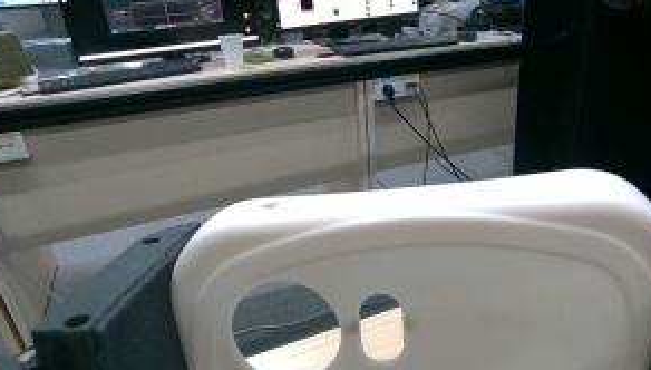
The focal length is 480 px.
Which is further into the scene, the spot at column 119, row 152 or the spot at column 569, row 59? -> the spot at column 119, row 152
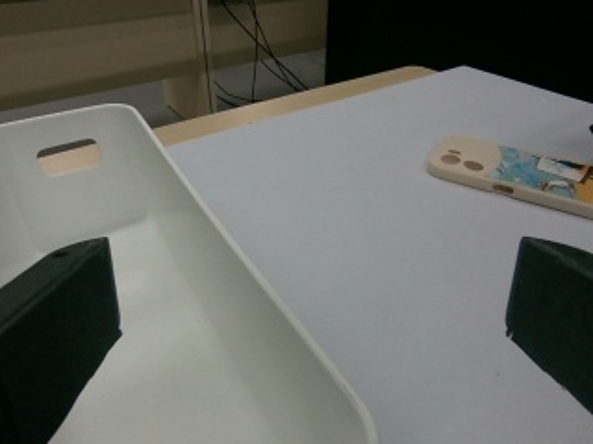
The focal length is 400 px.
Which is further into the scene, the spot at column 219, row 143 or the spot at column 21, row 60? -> the spot at column 21, row 60
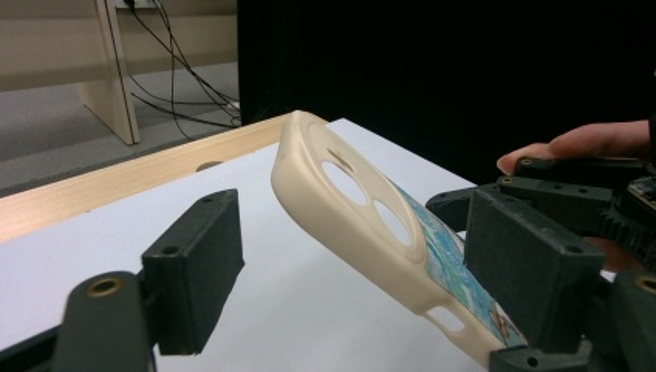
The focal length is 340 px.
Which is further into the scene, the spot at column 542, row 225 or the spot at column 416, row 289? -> the spot at column 416, row 289
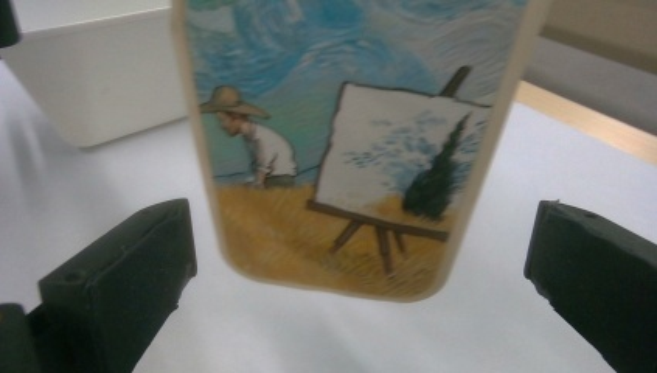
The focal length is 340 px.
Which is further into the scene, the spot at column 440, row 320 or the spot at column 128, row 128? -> the spot at column 128, row 128
